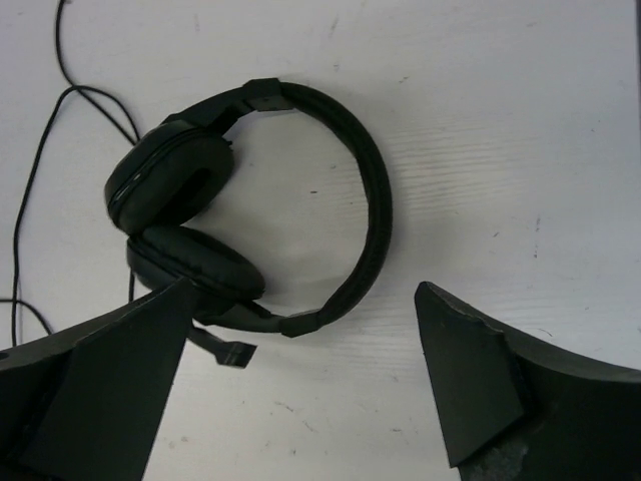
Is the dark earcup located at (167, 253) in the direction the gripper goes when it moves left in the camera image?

yes

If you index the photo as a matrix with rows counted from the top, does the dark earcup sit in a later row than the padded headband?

yes

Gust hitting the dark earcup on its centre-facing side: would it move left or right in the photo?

left

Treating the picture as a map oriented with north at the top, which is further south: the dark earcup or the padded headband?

the dark earcup

